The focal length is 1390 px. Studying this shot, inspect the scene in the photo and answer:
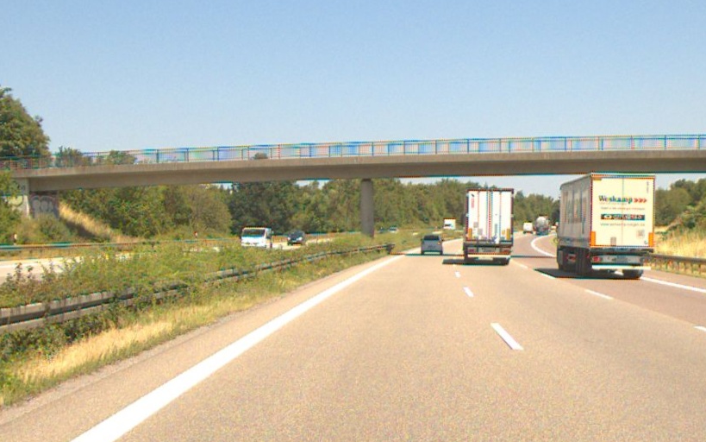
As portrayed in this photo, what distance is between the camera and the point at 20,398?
13.1m

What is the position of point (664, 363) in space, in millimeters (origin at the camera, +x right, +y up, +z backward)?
(3875, -1692, -17134)

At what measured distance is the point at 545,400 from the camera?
1303 centimetres

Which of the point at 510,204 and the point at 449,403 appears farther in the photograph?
the point at 510,204

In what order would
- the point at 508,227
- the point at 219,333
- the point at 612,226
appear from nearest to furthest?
the point at 219,333 → the point at 612,226 → the point at 508,227

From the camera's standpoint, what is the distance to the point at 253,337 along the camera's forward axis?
68.7 feet

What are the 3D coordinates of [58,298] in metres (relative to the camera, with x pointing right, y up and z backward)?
(-3.92, -0.98, -18.81)

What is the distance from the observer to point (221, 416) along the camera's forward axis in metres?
11.8

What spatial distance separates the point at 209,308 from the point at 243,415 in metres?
14.9

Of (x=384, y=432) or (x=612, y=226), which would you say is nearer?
(x=384, y=432)

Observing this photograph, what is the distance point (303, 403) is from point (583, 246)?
47.4m

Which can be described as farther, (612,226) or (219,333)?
(612,226)

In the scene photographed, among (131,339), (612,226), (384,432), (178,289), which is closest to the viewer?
(384,432)

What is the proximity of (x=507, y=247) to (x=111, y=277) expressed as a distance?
5337 centimetres

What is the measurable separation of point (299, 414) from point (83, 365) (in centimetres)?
500

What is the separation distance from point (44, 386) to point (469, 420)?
189 inches

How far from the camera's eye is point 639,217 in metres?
53.6

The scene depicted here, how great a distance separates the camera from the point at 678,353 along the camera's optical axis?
18.6m

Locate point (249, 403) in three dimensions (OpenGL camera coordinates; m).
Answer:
(-0.93, -1.58, -12.70)

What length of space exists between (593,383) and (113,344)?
6.88 m

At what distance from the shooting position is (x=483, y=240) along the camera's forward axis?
74.6 meters

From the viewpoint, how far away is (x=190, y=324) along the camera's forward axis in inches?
935

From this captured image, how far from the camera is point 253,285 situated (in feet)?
123
